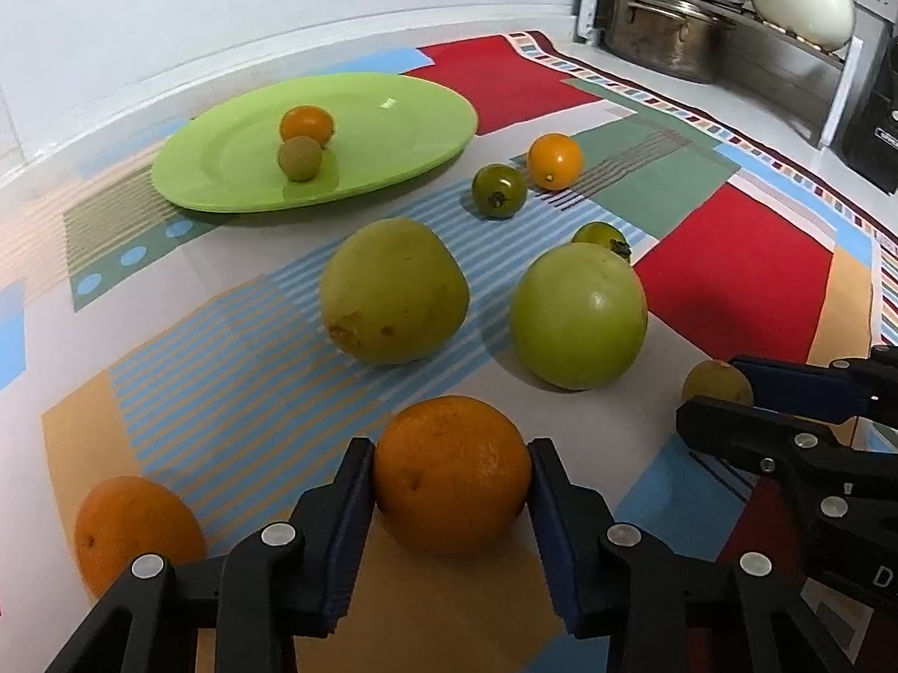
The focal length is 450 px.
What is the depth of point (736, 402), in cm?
12.7
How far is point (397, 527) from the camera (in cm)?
10.1
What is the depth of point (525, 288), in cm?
14.4
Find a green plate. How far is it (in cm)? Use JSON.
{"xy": [400, 128], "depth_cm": 28.4}
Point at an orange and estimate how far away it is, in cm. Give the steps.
Pixel: (453, 467)
Edge pixels: (372, 475), (530, 475)
Span in pixels = 530 - 372 = 158 px
Real span ≈ 3.7 cm
Distance = focal length * real span / span in pixels = 450 * 3.7 / 158 = 10.5 cm
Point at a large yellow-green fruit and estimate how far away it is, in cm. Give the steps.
Pixel: (391, 288)
Edge pixels: (331, 337), (449, 252)
Span in pixels = sqrt((449 - 331)^2 + (337 - 252)^2) = 145 px
Real span ≈ 4.6 cm
Distance = focal length * real span / span in pixels = 450 * 4.6 / 145 = 14.3 cm
